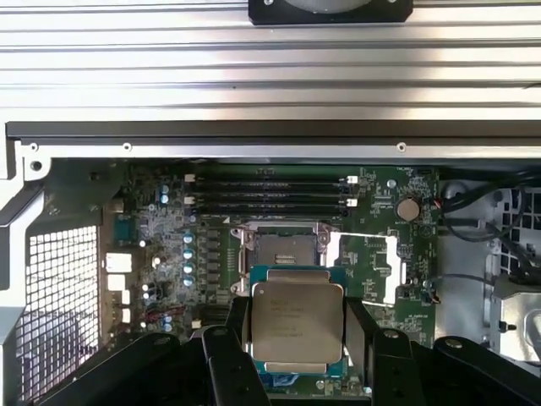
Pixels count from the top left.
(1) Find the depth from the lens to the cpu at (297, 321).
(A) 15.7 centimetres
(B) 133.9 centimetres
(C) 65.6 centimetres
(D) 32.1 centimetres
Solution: A
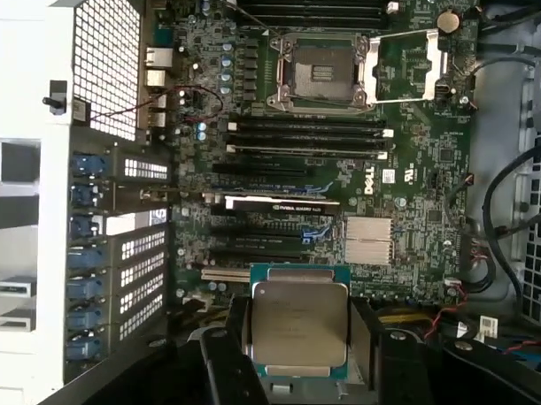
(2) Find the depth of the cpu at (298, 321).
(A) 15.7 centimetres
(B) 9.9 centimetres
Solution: A
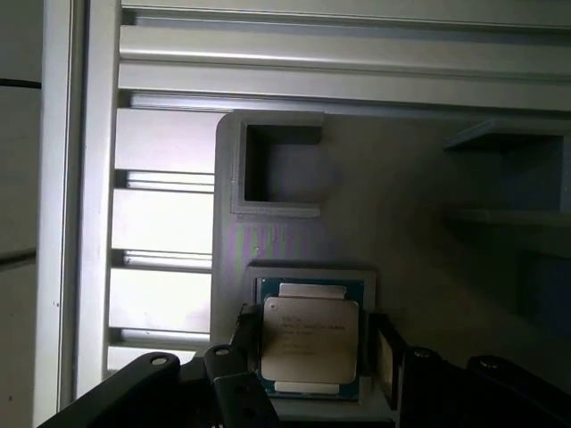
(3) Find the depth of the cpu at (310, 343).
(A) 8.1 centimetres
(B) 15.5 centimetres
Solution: B
